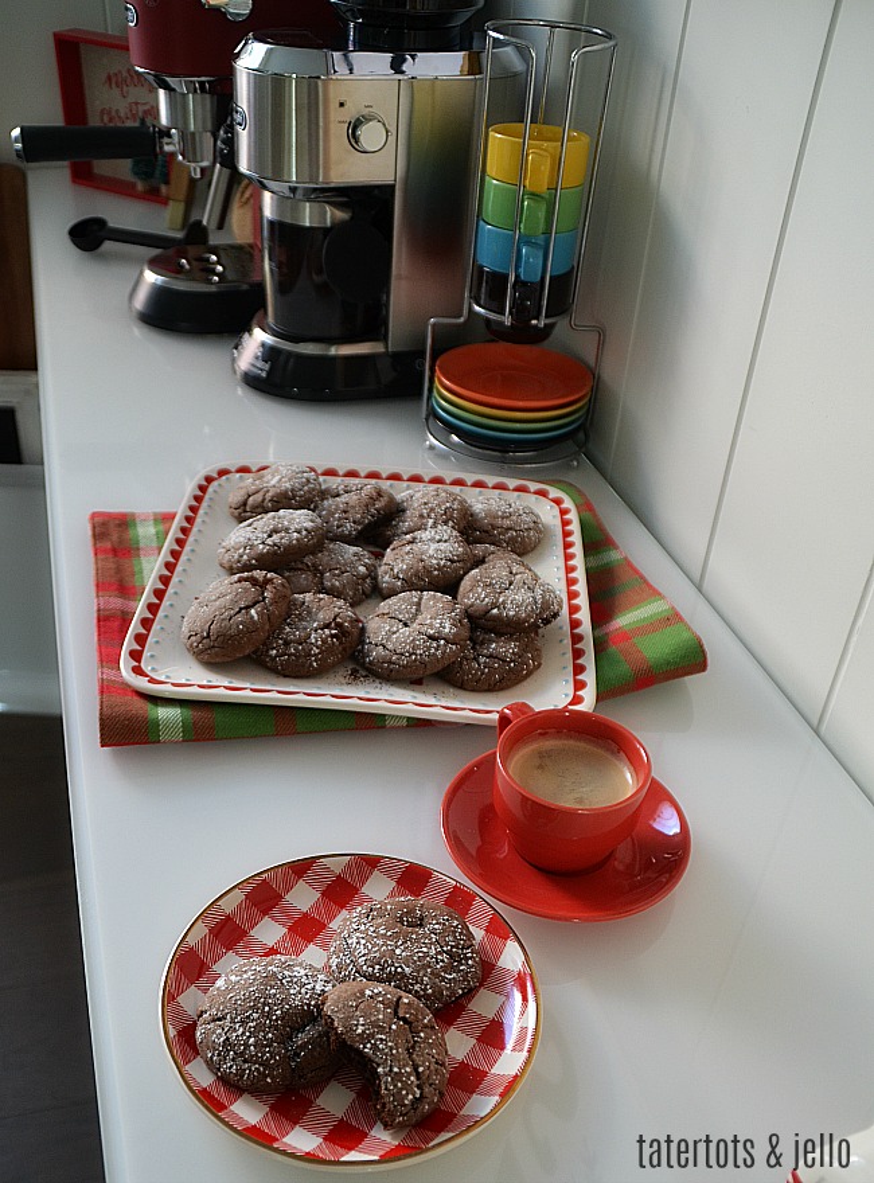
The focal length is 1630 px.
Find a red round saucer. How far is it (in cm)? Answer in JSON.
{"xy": [565, 891], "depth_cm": 76.2}
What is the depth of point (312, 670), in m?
0.86
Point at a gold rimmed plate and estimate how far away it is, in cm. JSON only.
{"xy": [346, 1098], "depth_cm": 67.2}
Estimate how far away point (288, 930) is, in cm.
72.5
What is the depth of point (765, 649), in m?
0.93
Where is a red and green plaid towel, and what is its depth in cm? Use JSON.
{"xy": [144, 718], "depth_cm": 83.2}
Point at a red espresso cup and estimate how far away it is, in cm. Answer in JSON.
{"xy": [568, 785], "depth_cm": 76.6}
